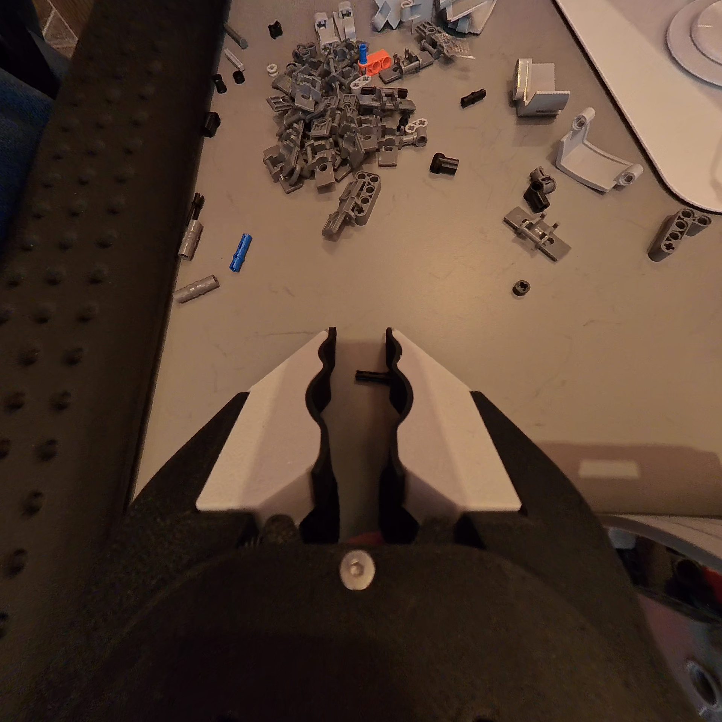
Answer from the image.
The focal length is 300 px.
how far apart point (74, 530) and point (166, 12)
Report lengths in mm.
around 333 millimetres
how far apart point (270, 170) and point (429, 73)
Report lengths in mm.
around 133 millimetres
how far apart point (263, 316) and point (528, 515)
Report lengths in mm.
around 151 millimetres
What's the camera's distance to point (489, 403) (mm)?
around 90 millimetres
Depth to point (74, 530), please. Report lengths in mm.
around 128 millimetres
